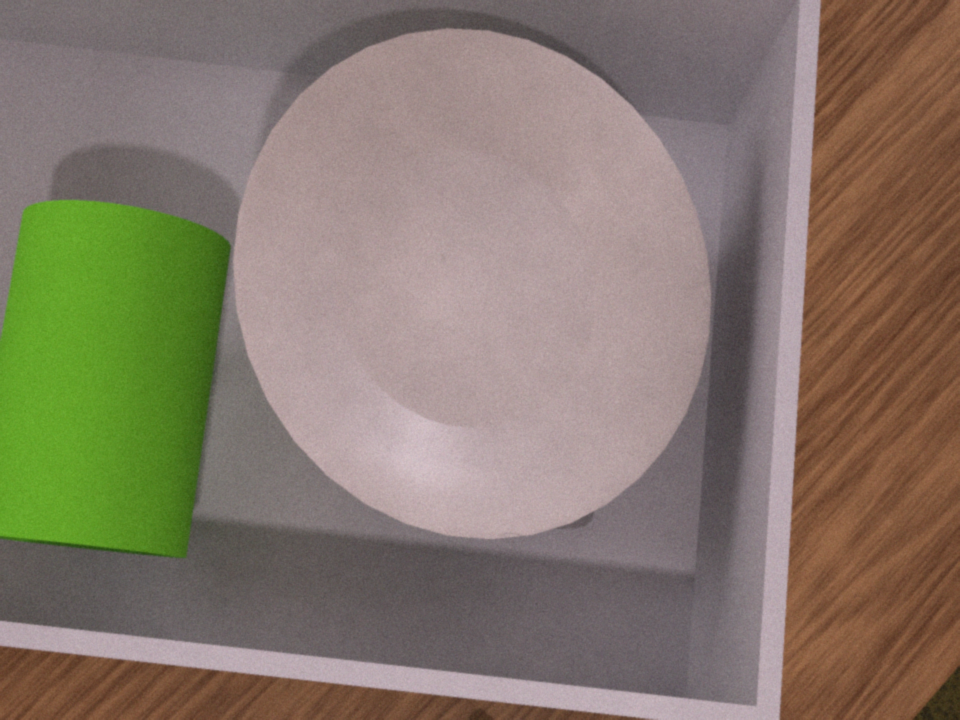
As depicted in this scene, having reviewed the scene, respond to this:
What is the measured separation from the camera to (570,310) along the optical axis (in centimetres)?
47.6

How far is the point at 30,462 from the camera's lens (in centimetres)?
43.8

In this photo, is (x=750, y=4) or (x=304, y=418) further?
(x=750, y=4)

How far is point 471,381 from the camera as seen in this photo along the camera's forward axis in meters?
0.46

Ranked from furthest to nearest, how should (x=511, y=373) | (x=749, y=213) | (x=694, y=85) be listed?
(x=694, y=85), (x=749, y=213), (x=511, y=373)

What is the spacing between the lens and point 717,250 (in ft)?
1.89

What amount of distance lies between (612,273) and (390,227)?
0.08m

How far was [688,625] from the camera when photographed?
1.775 ft

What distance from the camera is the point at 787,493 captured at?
436mm

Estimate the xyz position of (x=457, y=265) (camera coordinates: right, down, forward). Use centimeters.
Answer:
(-0.8, -3.2, 46.1)

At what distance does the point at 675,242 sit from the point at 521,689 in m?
0.17

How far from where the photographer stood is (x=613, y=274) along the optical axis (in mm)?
481

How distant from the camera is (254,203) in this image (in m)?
0.42

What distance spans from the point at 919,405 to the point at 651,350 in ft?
0.52

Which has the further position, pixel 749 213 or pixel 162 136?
pixel 162 136

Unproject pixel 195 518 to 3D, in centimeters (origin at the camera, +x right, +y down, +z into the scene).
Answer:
(-11.5, 6.4, 54.3)
